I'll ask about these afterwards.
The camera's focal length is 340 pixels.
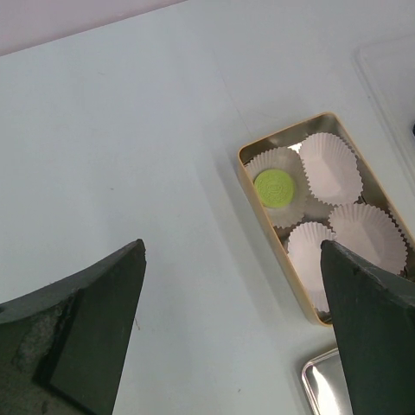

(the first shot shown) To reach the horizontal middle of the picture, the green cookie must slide left.
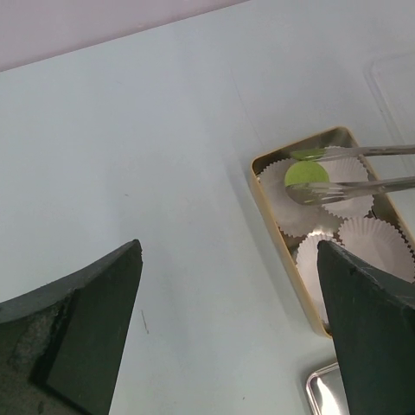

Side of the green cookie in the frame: right.
